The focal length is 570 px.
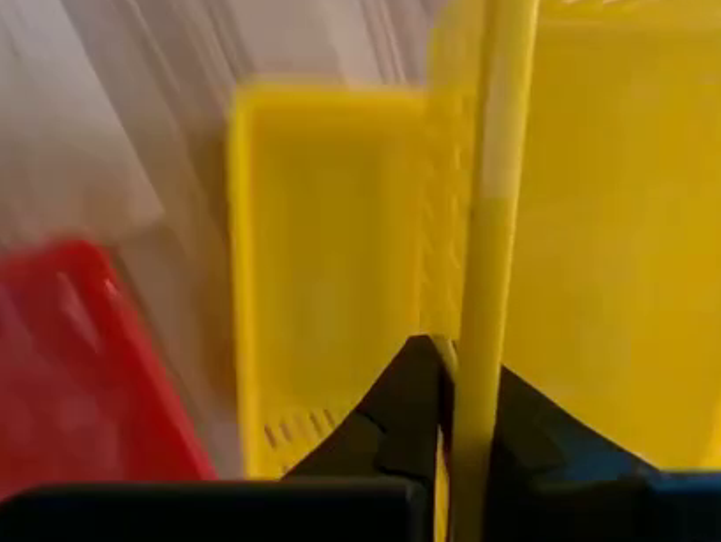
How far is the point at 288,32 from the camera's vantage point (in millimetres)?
230

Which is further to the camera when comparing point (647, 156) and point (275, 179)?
point (275, 179)

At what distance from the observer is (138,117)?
0.21 meters

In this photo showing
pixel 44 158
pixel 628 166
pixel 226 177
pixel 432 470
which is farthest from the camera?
pixel 226 177

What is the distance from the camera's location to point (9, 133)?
0.646 feet

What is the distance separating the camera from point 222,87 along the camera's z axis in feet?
0.74

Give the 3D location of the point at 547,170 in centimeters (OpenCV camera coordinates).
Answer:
(5.5, -2.9, 16.5)

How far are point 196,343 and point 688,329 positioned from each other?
190 millimetres

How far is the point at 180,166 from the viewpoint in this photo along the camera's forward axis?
22.4cm

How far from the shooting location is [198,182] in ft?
0.75

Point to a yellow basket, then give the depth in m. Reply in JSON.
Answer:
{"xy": [642, 244], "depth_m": 0.180}

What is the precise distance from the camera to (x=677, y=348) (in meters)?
0.20

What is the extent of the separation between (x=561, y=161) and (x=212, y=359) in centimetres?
16.4

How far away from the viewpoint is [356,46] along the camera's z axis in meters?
0.24

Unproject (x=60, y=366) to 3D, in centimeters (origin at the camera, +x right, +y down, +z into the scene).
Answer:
(-11.2, 3.6, 21.9)

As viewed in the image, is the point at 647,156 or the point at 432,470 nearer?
the point at 432,470

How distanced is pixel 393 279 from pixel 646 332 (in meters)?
0.11

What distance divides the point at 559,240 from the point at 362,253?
4.15 inches
